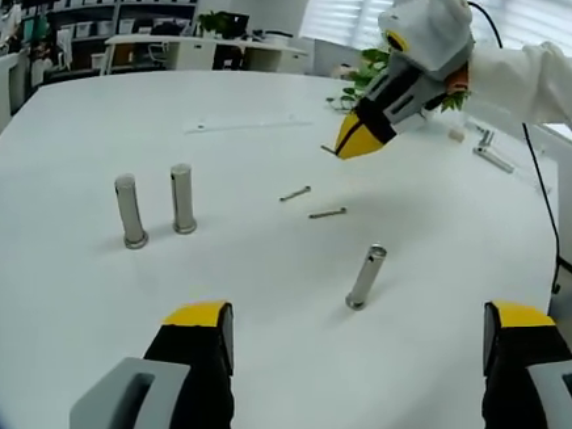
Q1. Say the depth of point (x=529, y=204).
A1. 466 millimeters

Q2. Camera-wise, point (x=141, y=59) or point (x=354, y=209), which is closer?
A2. point (x=354, y=209)

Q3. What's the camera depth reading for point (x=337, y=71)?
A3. 1501 millimeters

